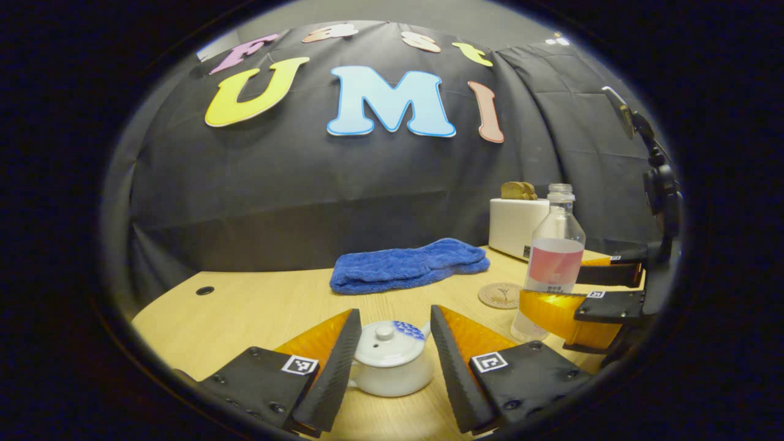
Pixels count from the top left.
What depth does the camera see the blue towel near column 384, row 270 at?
Roughly 0.396 meters.
